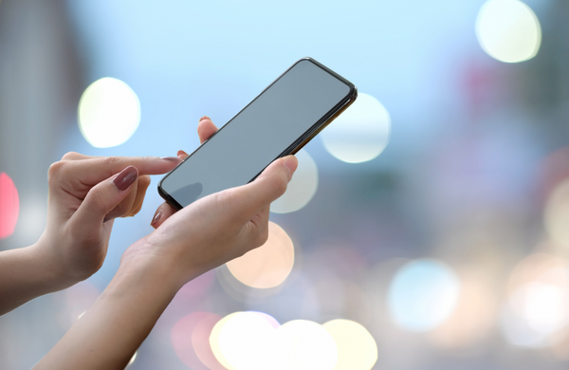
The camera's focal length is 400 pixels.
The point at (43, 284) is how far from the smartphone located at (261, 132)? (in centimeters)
Roughly 17.8 cm.

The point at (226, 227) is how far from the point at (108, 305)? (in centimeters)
Roughly 6.6 cm.

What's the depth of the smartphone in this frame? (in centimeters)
27.1 cm, roughly.

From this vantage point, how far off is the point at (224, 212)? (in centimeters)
Depth: 20.7 cm.

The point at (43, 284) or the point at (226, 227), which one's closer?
Going with the point at (226, 227).

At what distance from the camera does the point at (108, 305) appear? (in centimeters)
Its depth is about 18.1 cm.

